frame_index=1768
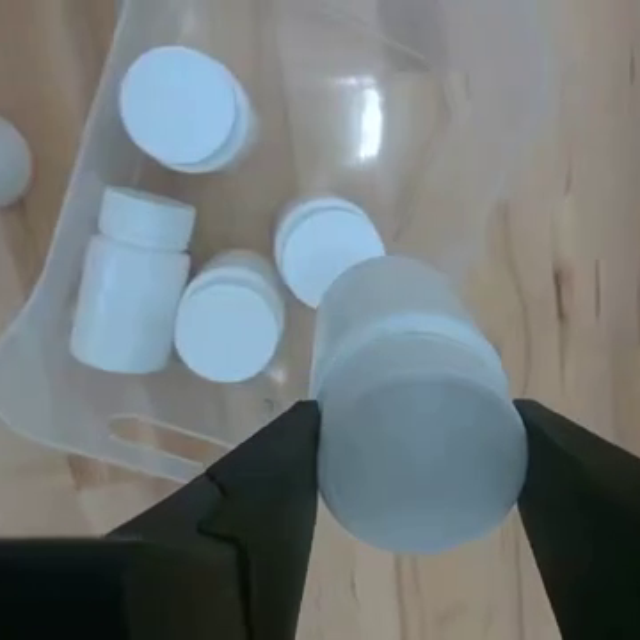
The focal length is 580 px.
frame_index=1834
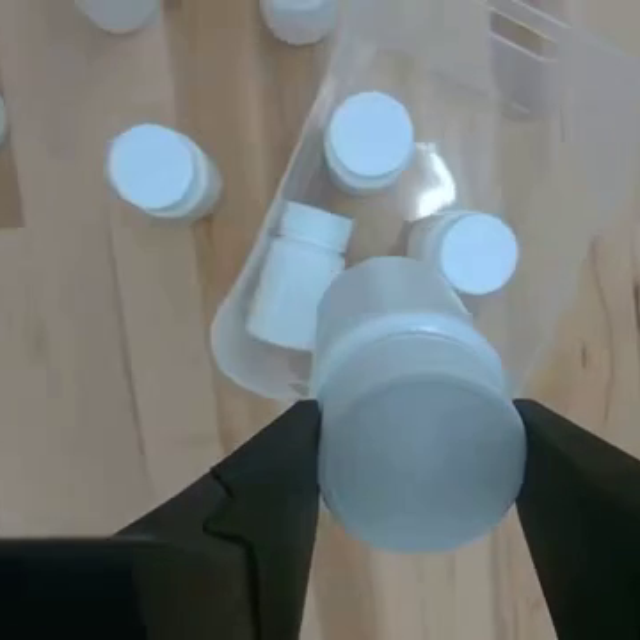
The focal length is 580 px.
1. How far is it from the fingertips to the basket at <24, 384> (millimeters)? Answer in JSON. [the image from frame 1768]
{"estimate_mm": 234}
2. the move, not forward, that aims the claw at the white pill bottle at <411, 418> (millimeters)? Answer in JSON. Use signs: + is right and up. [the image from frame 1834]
{"right_mm": -3, "up_mm": 9}
